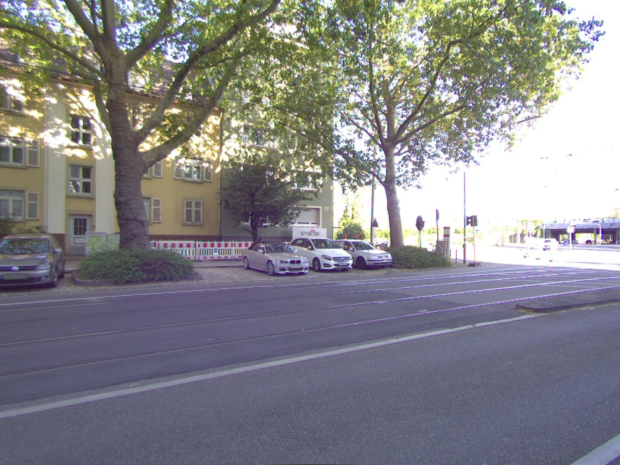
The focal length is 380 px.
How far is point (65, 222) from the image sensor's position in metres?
23.0

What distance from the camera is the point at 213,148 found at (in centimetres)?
2802

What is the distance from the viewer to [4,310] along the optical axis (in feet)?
23.6

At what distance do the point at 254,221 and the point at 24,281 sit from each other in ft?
51.3

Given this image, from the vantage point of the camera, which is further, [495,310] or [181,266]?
[181,266]

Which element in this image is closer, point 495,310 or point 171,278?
point 495,310

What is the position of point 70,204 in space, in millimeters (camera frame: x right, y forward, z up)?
(-14387, 23122, 1643)

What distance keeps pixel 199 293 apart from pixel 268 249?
7212mm

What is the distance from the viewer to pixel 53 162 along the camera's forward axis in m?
22.7

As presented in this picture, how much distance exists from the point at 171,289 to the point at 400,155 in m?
18.8

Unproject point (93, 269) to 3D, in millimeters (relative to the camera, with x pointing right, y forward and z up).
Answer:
(-7027, 12483, -1149)

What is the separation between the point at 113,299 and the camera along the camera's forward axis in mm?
8347

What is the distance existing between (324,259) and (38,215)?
17.3 m

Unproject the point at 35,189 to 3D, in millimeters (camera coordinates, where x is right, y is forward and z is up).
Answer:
(-15850, 22299, 2373)

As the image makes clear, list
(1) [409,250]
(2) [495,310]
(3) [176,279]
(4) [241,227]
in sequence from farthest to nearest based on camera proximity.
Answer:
(4) [241,227] → (1) [409,250] → (3) [176,279] → (2) [495,310]

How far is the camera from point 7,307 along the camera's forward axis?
7428mm

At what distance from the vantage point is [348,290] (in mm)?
9949

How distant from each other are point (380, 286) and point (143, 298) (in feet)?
19.9

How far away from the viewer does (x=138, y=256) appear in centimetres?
1345

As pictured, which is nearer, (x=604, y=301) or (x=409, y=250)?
(x=604, y=301)

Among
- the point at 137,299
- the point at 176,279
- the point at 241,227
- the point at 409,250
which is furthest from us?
the point at 241,227

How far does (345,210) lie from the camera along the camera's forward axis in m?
65.6

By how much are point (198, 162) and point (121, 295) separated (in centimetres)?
2005
